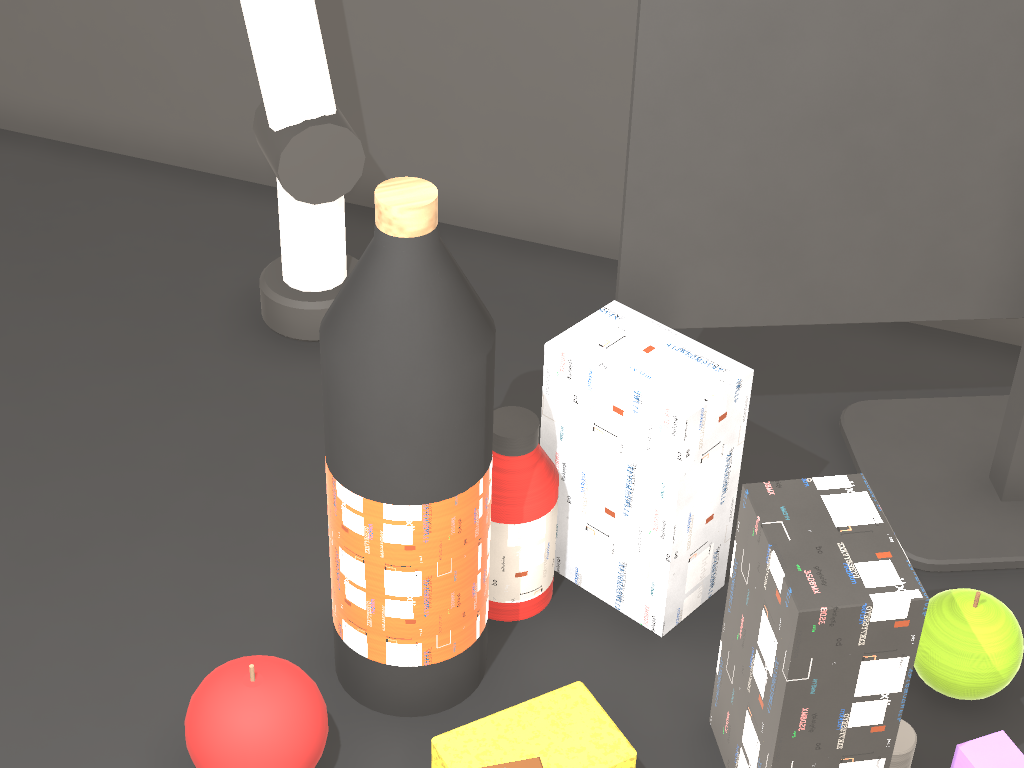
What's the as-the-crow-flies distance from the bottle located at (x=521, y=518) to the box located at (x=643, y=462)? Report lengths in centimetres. approx. 7.8 centimetres
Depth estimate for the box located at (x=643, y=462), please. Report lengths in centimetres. approx. 94.3 centimetres
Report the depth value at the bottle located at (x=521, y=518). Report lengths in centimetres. approx. 96.2 centimetres
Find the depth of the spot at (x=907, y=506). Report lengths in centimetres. approx. 109.0 centimetres
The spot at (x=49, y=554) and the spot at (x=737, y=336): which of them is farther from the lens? the spot at (x=737, y=336)
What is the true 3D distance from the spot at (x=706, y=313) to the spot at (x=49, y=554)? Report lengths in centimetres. approx. 43.0 centimetres
